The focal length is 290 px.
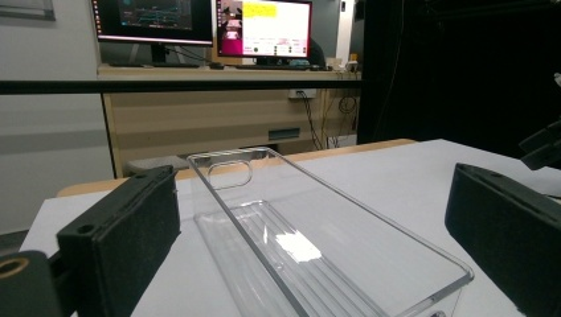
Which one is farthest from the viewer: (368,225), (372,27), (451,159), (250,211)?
(372,27)

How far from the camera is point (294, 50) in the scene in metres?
1.912

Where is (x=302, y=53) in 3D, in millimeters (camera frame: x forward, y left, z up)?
(1937, -148, 705)

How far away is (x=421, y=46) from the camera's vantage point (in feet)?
4.931

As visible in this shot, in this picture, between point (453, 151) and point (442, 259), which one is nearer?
point (442, 259)

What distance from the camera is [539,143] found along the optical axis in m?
0.439

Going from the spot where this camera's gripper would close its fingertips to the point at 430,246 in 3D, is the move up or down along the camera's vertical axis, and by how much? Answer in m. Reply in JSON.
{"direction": "down", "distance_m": 0.046}

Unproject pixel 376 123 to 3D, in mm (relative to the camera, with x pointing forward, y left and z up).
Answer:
(1638, -550, 195)

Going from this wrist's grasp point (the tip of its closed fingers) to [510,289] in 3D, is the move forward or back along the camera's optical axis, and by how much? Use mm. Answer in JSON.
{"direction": "back", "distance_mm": 38}

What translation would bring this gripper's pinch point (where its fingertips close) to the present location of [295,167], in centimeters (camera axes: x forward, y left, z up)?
(17.7, -0.5, -0.3)

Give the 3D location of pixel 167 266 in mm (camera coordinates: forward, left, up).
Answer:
(258, 102, -99)

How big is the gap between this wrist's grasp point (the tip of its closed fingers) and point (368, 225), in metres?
0.120

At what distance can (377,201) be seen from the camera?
0.390 meters

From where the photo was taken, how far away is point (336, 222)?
0.801 feet

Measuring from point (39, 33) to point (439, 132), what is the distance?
183.9 centimetres

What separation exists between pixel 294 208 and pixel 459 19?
1422mm

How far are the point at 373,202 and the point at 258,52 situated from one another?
164.9 cm

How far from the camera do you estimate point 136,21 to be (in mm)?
1525

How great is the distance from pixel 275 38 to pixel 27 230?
1641mm

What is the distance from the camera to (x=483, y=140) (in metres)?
1.312

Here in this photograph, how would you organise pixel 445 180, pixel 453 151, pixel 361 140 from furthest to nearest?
pixel 361 140
pixel 453 151
pixel 445 180

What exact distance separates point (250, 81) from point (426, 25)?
3.188 ft

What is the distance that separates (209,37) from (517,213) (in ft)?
6.102

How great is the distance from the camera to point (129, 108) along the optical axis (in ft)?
4.242

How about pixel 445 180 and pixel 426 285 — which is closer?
pixel 426 285

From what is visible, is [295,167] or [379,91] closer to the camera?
[295,167]

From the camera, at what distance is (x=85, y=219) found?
60 mm
